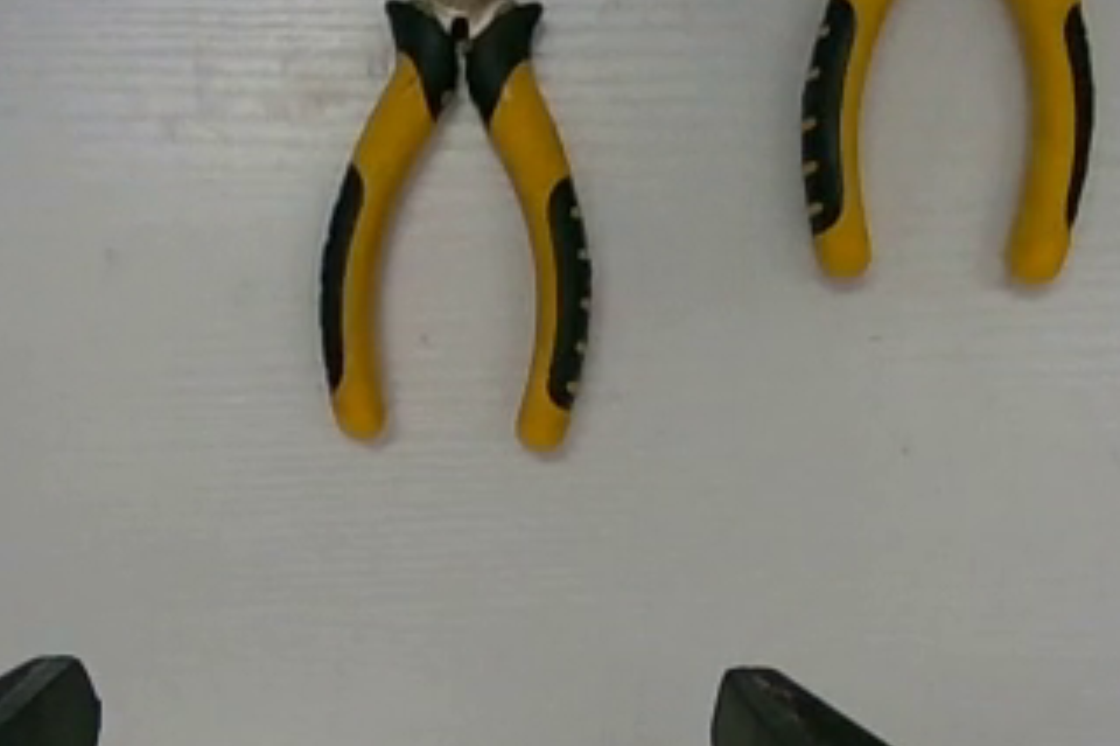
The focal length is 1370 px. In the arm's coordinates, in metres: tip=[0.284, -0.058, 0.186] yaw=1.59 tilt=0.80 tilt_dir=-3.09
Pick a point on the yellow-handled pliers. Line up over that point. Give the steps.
Yellow-handled pliers: at (526, 134)
Going straight down, the gripper lands at: (458, 549)
Offset right in the image ≈ 0.016 m
Offset up in the image ≈ 0.092 m
Image right, in the arm's axes = (cos(yaw), sin(yaw)) = (cos(1.59), sin(1.59)) = (-0.019, 1.000)
Image up, in the arm's axes = (-sin(yaw), cos(yaw)) = (-1.000, -0.019)
Move = offset right × image right + offset up × image up = 0.016 × (-0.019, 1.000) + 0.092 × (-1.000, -0.019) = (-0.092, 0.014) m
Goal = tip + move = (0.284, -0.058) + (-0.092, 0.014) = (0.192, -0.044) m
Length of the move = √((-0.092)² + 0.014²) = 0.093 m
Already lined up (within 0.02 m)? 0.093 ≥ 0.02, so no
